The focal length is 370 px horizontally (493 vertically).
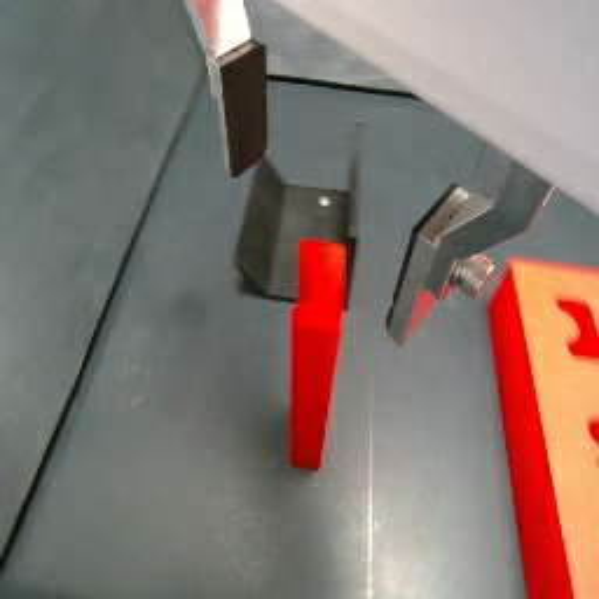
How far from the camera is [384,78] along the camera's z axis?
508mm

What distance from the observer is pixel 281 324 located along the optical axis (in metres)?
0.343

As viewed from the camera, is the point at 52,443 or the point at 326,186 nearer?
the point at 52,443

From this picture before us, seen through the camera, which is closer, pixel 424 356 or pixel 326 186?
pixel 424 356

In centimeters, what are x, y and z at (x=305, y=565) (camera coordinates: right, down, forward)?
(0.9, 13.8, 25.4)

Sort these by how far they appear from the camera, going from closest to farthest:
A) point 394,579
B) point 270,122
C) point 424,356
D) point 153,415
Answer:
point 394,579 < point 153,415 < point 424,356 < point 270,122

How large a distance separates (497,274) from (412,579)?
0.782 ft

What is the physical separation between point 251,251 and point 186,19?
34.6 cm

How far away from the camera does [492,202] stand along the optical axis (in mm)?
91

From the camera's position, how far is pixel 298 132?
47.5 cm

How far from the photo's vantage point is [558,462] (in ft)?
0.772

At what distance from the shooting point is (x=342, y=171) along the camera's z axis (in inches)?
17.34

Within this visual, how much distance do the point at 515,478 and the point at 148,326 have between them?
321 millimetres

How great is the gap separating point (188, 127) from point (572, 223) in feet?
1.531

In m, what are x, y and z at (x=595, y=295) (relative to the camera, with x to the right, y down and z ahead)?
(0.247, -0.004, 0.296)

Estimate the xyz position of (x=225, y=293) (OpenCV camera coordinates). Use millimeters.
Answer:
(-65, -6, 359)

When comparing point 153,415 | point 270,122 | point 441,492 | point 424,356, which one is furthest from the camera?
point 270,122

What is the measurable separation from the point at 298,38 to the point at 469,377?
410mm

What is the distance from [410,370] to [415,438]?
0.046m

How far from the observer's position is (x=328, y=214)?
397 mm

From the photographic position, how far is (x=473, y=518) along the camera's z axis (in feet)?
0.879

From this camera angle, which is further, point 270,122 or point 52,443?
point 270,122

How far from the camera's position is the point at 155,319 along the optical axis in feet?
1.135
